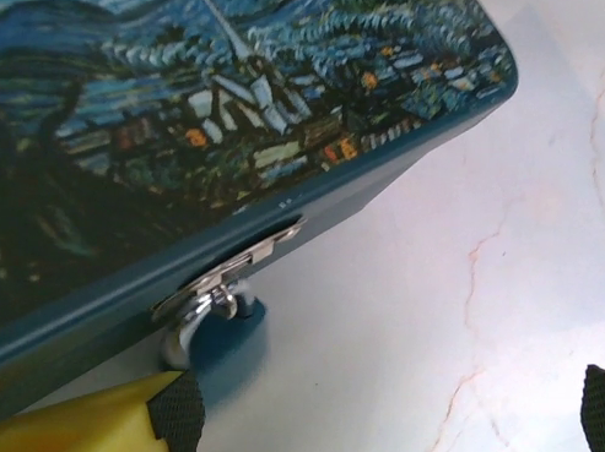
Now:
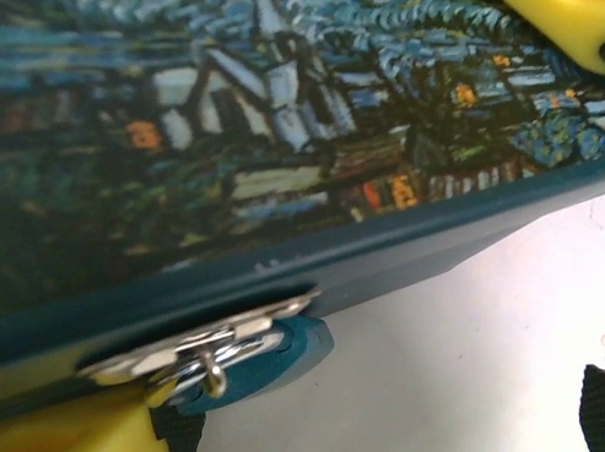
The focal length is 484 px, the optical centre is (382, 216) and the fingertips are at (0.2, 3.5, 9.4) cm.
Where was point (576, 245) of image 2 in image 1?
[450, 189]
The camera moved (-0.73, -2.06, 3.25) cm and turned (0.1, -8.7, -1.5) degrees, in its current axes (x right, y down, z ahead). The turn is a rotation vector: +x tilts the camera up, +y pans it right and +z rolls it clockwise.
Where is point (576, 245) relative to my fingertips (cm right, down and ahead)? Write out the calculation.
Match in image 1: (450, 189)
Lens distortion: small
Corrected for the turn = (450, 189) rotated by (-0.1, 8.7, 1.5) degrees = (528, 192)
Parallax in y = 192 − 245 = -53 px
Pixels from centre = 192 − 216 = -24 px
Depth = (focal length × move down − pixels from centre × move ahead) ÷ parallax = (484 × (-2.06) − (-24) × 3.25) ÷ (-53) = (-997.04 − (-78)) ÷ (-53) = -919.04 ÷ (-53) = 17.3 cm
Right of the camera = (x − centre x) × depth ÷ focal length = (576 − 382) × 17.3 ÷ 484 = 6.9 cm
Down from the camera = (y − centre y) × depth ÷ focal length = (245 − 216) × 17.3 ÷ 484 = 1.0 cm
Offset = (right, down, depth) − fingertips = (6.9, 1.0, 17.3) − (0.2, 3.5, 9.4) = (6.7, -2.5, 7.9) cm
Between the fingers? no
